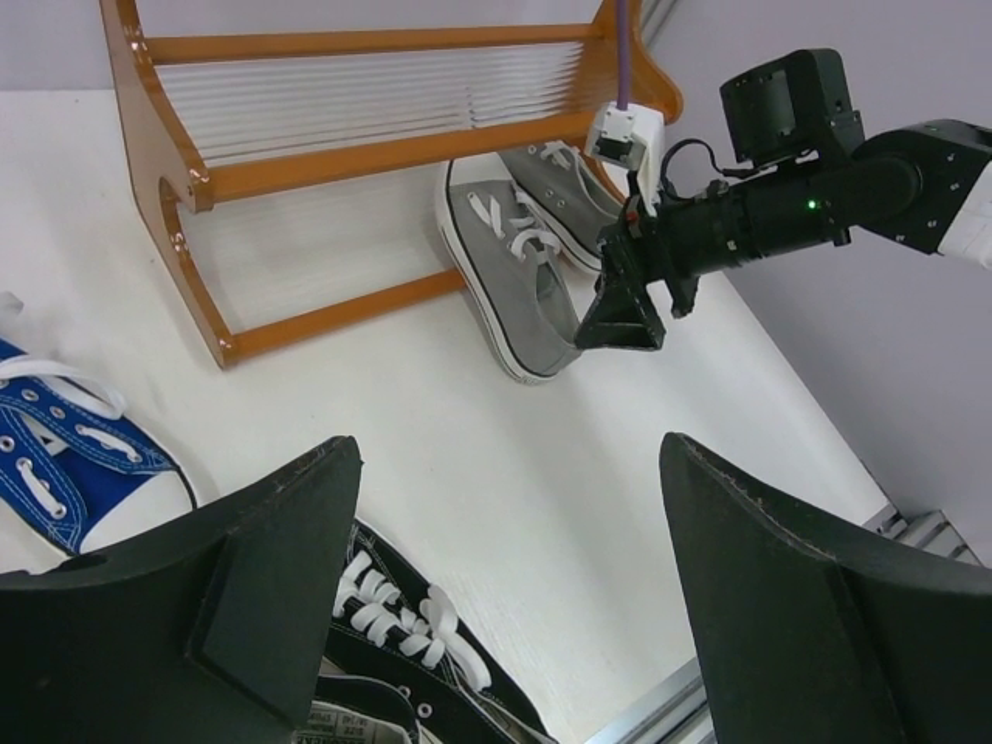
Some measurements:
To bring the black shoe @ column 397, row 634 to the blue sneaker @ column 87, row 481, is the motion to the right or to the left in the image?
Left
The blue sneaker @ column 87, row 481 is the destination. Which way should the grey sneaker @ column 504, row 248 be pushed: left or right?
Left
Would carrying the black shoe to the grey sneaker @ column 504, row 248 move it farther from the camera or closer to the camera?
Farther
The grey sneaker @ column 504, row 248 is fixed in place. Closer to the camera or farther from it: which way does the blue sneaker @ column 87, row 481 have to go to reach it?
Farther
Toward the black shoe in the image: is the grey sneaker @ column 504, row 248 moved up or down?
Down
